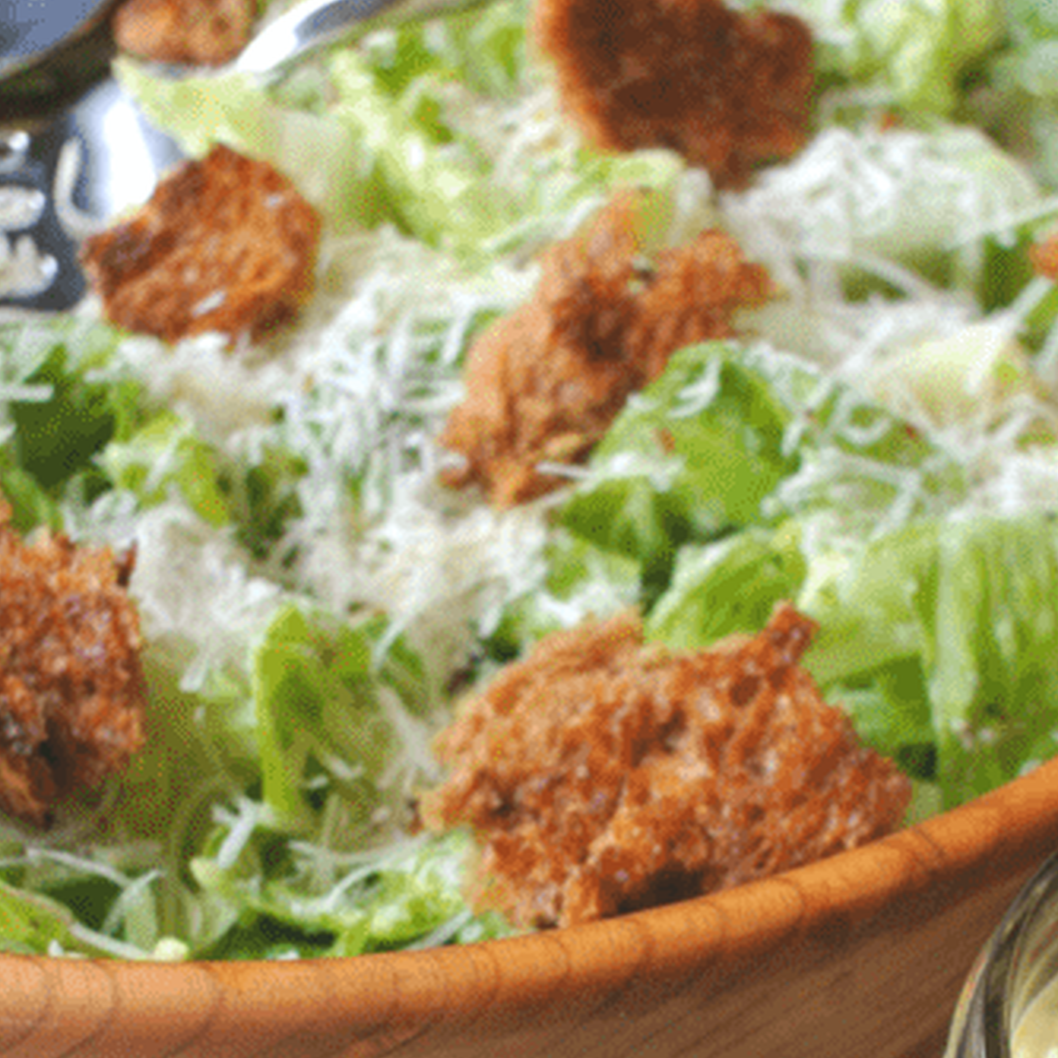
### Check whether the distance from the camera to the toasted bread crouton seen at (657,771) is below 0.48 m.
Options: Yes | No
Yes

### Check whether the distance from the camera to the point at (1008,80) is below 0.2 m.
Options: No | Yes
No

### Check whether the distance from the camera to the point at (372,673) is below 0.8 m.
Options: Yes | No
Yes

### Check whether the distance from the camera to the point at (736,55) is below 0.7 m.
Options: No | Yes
Yes

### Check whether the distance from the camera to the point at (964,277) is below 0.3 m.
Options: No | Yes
No

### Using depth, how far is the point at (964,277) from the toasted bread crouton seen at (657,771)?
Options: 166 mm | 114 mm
114 mm

